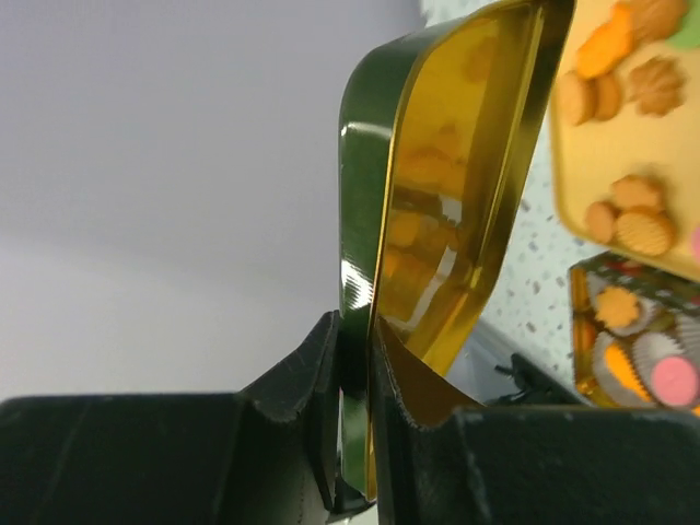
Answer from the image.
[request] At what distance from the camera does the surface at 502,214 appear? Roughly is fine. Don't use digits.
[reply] twenty-four centimetres
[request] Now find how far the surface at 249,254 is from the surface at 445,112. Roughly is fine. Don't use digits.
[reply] fifty-eight centimetres
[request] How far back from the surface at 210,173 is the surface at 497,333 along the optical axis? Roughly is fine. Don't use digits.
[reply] eleven centimetres
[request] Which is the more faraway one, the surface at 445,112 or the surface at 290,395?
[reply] the surface at 445,112
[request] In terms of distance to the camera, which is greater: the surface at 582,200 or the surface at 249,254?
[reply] the surface at 249,254
